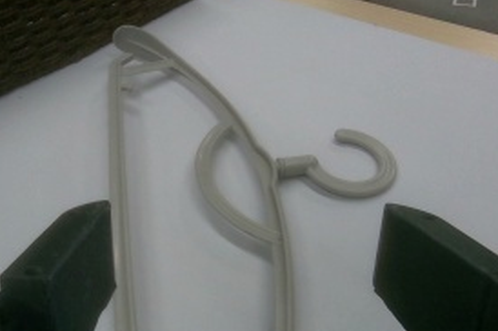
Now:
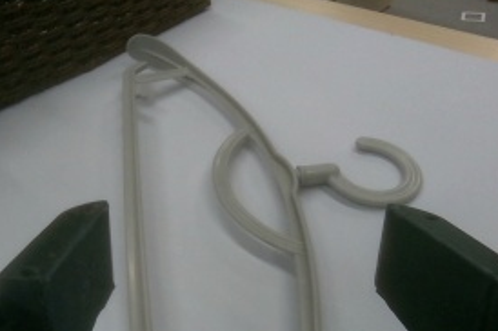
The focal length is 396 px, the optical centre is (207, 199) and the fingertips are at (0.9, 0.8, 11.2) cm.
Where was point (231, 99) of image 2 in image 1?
[215, 91]
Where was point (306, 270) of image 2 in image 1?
[282, 259]
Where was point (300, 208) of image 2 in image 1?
[279, 198]
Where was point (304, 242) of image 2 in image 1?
[281, 232]
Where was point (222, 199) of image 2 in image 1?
[204, 190]
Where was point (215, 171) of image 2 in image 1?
[198, 163]
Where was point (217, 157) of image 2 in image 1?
[200, 149]
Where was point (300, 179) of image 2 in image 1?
[280, 170]
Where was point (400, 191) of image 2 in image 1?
[376, 182]
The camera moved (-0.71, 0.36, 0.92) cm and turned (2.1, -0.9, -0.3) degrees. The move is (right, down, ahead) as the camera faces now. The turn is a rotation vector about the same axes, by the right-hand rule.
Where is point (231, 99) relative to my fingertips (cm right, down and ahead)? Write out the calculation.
In image 1: (215, 91)
Lens distortion: small
With the camera's turn undone = (215, 91) rotated by (-2.1, 0.9, 0.3) degrees = (222, 106)
Shift in x = 222 − 231 = -9 px, too small to triangulate
Depth ≈ 31.4 cm
Right of the camera = (x − centre x) × depth / focal length = (231 − 207) × 31.4 / 396 = 1.9 cm
Down from the camera = (y − centre y) × depth / focal length = (99 − 199) × 31.4 / 396 = -7.9 cm
Offset = (right, down, depth) − fingertips = (1.9, -7.9, 31.4) − (0.9, 0.8, 11.2) = (1.0, -8.7, 20.2) cm
Would the fingertips close on that exact spot? no
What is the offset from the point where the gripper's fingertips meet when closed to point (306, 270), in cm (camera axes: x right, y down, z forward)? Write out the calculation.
In image 1: (282, 259)
Lens distortion: small, but there's too little parallax to triangulate reliably
Depth ≈ 20.4 cm
Right of the camera = (x − centre x) × depth / focal length = (306 − 207) × 20.4 / 396 = 5.1 cm
Down from the camera = (y − centre y) × depth / focal length = (270 − 199) × 20.4 / 396 = 3.7 cm
Offset = (right, down, depth) − fingertips = (5.1, 3.7, 20.4) − (0.9, 0.8, 11.2) = (4.2, 2.9, 9.2) cm
Would the fingertips close on that exact spot? no
